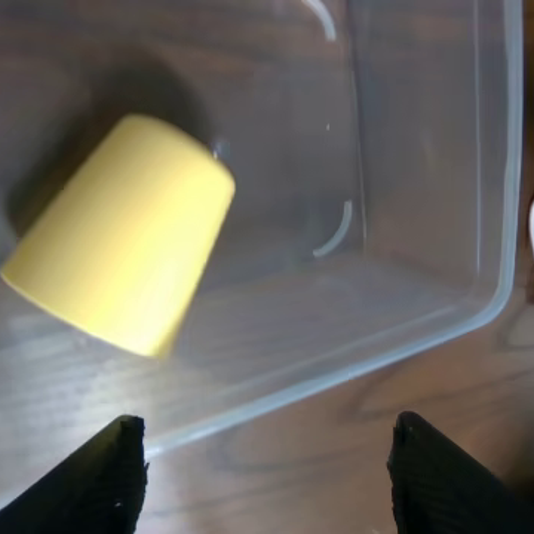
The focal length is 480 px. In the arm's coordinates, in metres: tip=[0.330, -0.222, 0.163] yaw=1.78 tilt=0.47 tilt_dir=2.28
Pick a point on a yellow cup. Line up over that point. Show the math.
Yellow cup: at (107, 261)
Where the gripper would land: (151, 300)
Gap right in the picture ≈ -0.015 m
Gap up in the picture ≈ 0.015 m
Picture right, in the arm's axes = (cos(yaw), sin(yaw)) = (cos(1.78), sin(1.78)) = (-0.208, 0.978)
Picture up, in the arm's axes = (-sin(yaw), cos(yaw)) = (-0.978, -0.208)
Move = gap right * picture right + gap up * picture up = -0.015 * (-0.208, 0.978) + 0.015 * (-0.978, -0.208) = (-0.012, -0.018) m
New position = tip + move = (0.330, -0.222) + (-0.012, -0.018) = (0.318, -0.240) m
Distance to move = sqrt((-0.012)^2 + (-0.018)^2) = 0.022 m
Lined up before moving (within 0.02 m)? 0.022 >= 0.02, so no
